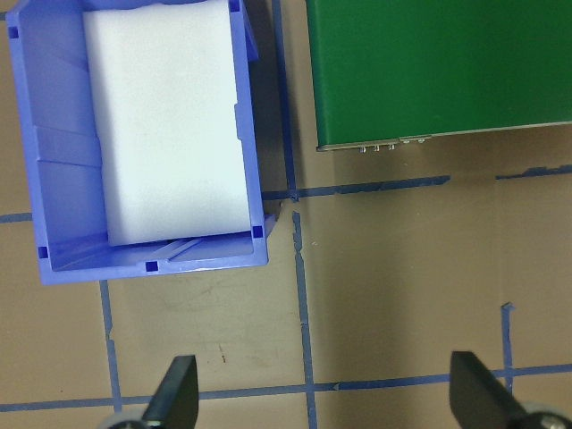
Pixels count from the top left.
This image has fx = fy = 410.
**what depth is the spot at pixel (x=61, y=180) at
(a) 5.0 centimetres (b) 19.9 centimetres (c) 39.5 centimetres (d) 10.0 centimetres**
(c) 39.5 centimetres

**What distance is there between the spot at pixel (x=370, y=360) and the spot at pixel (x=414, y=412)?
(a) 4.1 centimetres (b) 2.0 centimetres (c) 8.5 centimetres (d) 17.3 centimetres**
(c) 8.5 centimetres

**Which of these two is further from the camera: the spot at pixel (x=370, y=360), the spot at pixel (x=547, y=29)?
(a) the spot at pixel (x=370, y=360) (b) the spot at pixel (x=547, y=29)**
(a) the spot at pixel (x=370, y=360)

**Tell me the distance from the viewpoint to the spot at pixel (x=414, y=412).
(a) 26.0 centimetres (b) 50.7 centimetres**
(b) 50.7 centimetres

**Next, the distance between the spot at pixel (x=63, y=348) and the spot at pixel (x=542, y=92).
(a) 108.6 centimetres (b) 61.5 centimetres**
(b) 61.5 centimetres

